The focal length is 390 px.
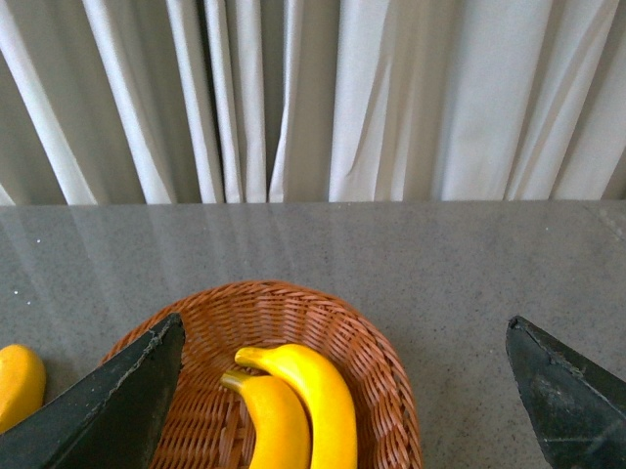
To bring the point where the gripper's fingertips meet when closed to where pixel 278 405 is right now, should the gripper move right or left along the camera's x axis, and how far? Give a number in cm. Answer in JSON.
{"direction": "left", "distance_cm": 3.4}

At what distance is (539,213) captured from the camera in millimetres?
607

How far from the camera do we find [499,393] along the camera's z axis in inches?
13.57

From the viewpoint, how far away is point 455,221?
59.4 centimetres

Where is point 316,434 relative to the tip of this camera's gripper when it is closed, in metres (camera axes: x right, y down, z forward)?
(-0.006, 0.111, 0.163)

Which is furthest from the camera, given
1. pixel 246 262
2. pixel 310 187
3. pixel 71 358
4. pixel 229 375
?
pixel 310 187

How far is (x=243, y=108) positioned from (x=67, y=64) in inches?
10.58

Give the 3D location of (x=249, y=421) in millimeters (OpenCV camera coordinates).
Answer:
(-52, 150, 317)

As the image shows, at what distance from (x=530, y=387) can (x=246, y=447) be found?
0.265m

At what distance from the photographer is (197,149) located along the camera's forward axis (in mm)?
607

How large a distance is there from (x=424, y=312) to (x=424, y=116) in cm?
30.6

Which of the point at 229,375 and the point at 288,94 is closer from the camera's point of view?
the point at 229,375

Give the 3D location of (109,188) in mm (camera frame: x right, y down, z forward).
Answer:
(-360, -90, 682)

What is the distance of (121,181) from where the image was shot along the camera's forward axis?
0.686m

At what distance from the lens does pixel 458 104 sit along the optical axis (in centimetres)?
56.0

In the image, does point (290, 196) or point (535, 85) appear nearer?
point (535, 85)

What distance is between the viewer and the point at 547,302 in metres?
0.441

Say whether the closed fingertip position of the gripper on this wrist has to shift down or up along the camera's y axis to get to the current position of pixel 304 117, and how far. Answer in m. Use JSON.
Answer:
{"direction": "up", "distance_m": 0.206}

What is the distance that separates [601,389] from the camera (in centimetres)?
7.2

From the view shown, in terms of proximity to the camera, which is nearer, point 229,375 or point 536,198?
point 229,375

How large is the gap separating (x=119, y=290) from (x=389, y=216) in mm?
396

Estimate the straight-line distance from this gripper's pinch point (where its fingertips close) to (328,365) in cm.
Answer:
23.2

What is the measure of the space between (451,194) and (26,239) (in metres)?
0.661

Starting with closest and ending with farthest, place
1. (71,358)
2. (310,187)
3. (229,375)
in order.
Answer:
1. (229,375)
2. (71,358)
3. (310,187)

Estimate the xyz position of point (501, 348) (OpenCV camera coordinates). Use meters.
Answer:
(0.188, 0.109, 0.387)

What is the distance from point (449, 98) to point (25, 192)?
2.369 ft

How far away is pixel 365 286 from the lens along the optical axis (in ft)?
1.547
